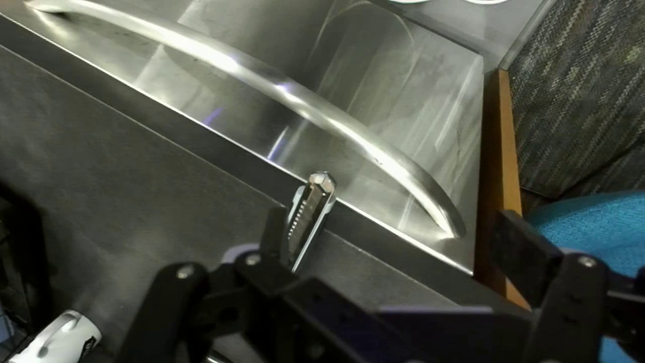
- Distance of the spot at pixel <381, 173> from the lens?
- 40.9 centimetres
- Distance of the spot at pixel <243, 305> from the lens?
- 11.3 centimetres
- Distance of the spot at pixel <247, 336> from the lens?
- 11.2 centimetres
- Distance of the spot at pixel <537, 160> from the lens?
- 108.1 centimetres
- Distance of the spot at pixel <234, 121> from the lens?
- 39.0 centimetres
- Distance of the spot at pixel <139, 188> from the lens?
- 39.4 centimetres
